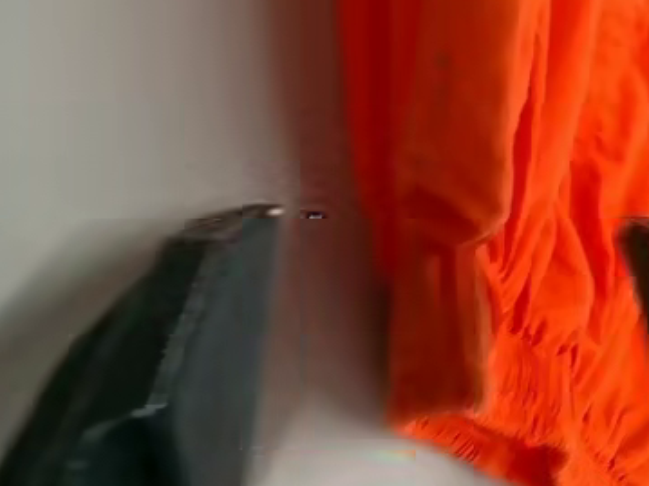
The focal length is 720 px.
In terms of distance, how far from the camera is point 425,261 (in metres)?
0.122

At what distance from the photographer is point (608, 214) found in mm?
198

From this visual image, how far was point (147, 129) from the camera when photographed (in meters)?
0.099

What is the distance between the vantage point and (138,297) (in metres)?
0.075

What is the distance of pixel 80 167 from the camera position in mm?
93

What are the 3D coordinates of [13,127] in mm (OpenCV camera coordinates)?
(-36, -14, 86)

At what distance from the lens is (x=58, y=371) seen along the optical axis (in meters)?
0.068

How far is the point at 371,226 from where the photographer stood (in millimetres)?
133

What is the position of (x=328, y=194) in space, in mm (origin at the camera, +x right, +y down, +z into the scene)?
(1, -8, 123)

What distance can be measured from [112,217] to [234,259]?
0.072 feet

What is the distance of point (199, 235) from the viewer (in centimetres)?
8.7

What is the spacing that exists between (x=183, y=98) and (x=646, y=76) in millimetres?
166

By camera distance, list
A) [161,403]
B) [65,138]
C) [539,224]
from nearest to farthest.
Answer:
[161,403] < [65,138] < [539,224]

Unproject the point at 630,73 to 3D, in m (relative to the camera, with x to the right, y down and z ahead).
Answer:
(0.094, -0.052, 0.209)

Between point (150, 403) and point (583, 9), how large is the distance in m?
0.130

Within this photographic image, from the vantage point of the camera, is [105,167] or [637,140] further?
[637,140]

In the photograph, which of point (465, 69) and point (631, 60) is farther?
point (631, 60)

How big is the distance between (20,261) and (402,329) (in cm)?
6.5

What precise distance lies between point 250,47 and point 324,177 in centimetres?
2.5

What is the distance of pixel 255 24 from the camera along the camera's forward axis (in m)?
0.109

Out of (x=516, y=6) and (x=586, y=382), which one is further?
(x=586, y=382)

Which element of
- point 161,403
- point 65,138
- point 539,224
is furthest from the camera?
point 539,224

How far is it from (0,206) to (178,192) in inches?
0.93
